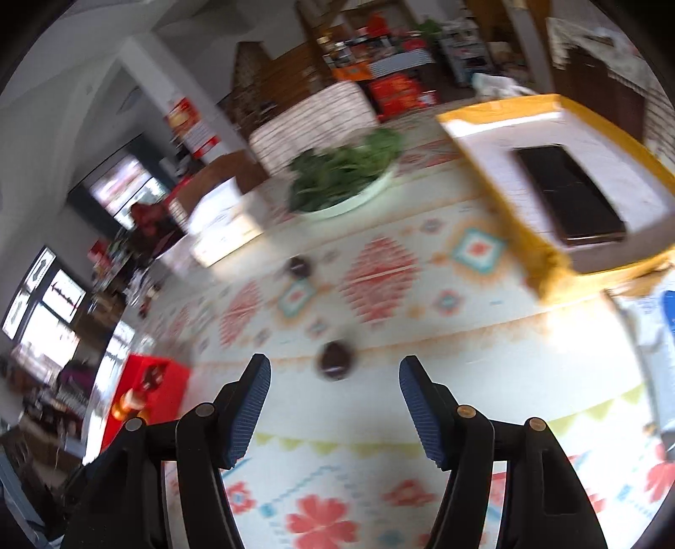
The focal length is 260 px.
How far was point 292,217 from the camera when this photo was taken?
1.295 ft

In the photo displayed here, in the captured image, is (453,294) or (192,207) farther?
(192,207)

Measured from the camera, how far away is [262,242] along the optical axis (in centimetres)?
39.9

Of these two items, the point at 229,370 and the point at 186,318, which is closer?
the point at 229,370

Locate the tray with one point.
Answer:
[164, 367]

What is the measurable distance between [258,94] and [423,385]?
4.432m

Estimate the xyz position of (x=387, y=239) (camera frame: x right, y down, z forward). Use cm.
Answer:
(5.4, -5.2, 25.3)

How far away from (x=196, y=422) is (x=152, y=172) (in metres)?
7.411

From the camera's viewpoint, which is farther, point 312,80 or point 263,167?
point 312,80

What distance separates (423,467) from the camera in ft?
0.393

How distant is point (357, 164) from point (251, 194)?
8.83 inches

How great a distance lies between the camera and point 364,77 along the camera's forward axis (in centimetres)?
178.8

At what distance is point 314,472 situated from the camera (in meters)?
0.149

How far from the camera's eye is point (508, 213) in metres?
0.144

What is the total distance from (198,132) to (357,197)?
265.9 cm

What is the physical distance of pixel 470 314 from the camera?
0.163 metres

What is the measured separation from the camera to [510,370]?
0.126m

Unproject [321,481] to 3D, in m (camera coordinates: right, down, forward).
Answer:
(-0.008, 0.129, 0.142)
